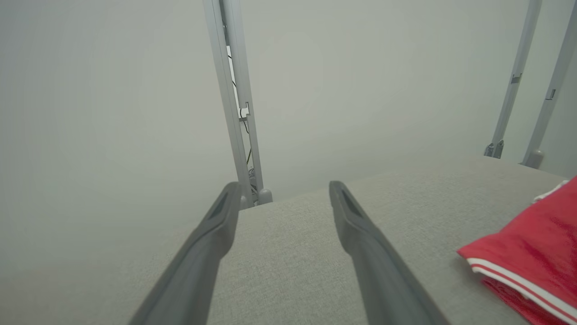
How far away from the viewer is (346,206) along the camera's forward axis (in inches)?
3.51

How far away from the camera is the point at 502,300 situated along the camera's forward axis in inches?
7.38

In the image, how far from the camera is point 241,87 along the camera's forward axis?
55.2 centimetres

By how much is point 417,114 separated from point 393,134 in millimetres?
108

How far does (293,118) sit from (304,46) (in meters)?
0.18

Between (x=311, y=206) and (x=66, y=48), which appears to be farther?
(x=66, y=48)

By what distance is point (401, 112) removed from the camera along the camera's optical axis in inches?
28.48

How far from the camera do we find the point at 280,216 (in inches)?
13.47

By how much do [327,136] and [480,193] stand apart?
1.329 feet

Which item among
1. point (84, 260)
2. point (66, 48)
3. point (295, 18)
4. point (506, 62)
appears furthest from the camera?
point (506, 62)

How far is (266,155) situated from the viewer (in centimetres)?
64.1

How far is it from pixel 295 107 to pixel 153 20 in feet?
1.22

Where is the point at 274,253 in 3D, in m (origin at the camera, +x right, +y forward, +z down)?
(-0.017, 0.265, 0.098)

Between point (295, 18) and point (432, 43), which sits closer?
point (295, 18)

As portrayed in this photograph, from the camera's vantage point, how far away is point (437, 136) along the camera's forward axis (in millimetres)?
811

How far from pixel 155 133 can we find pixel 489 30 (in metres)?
1.08

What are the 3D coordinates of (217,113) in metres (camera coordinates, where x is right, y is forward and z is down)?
(-0.177, 0.546, -0.148)

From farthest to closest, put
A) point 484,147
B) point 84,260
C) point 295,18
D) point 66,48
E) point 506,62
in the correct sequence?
point 484,147 > point 506,62 > point 295,18 > point 66,48 > point 84,260

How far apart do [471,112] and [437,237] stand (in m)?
0.81

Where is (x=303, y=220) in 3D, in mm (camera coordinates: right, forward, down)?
(21, 323, 71)

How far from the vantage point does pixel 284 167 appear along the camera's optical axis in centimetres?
67.2

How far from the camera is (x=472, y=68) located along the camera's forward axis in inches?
29.04

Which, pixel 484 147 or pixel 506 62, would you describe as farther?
pixel 484 147
